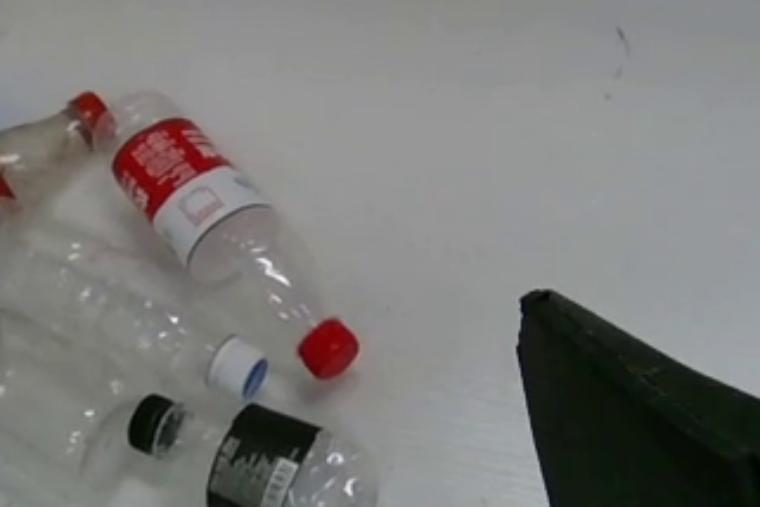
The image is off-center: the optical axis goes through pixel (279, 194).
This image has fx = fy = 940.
Operator: from the fingertips to the red-labelled bottle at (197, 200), what's the x, y, z offset in cm? axes are x right, y down, z forward.
Robot: (-4.2, -1.6, 39.7)
